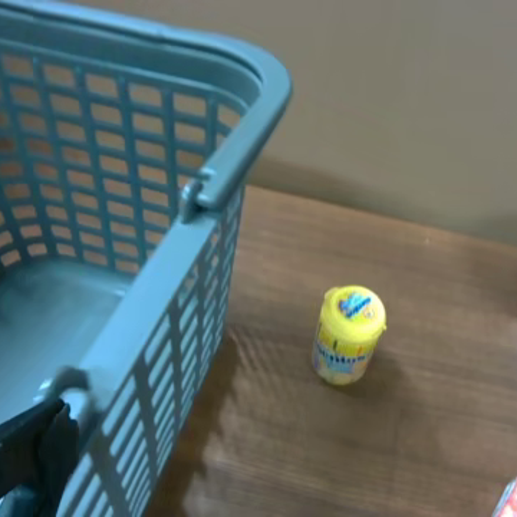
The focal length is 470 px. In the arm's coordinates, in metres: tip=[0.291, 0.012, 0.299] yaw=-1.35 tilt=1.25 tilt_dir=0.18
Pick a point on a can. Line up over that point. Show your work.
Can: at (352, 320)
Where the gripper would land: below the picture
Error right in the picture ≈ 0.064 m
Error up in the picture ≈ 0.201 m
Picture right, in the arm's axes = (cos(yaw), sin(yaw)) = (cos(-1.35), sin(-1.35)) = (0.219, -0.976)
Picture up, in the arm's axes = (-sin(yaw), cos(yaw)) = (0.976, 0.219)
Move = error right * picture right + error up * picture up = 0.064 * (0.219, -0.976) + 0.201 * (0.976, 0.219) = (0.210, -0.018) m
New position = tip + move = (0.291, 0.012) + (0.210, -0.018) = (0.501, -0.006) m
Distance to move = sqrt(0.210^2 + (-0.018)^2) = 0.211 m
Lined up before the move (within 0.02 m)? 0.211 >= 0.02, so no
